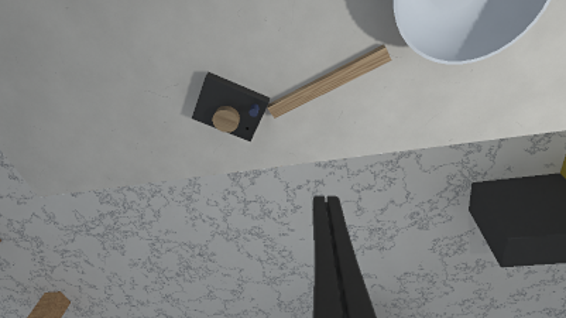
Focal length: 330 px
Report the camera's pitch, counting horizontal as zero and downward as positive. Approximately 53 deg.
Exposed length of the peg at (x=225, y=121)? Approximately 1 cm.
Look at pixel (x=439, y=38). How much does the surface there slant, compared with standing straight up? Approximately 43 deg.
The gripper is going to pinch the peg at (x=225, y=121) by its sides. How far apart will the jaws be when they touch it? Approximately 3 cm.
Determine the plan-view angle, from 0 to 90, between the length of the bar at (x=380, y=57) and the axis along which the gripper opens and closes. Approximately 32 deg.
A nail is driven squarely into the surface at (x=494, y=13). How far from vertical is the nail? Approximately 42 deg.
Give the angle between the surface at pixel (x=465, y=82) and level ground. Approximately 0 deg.
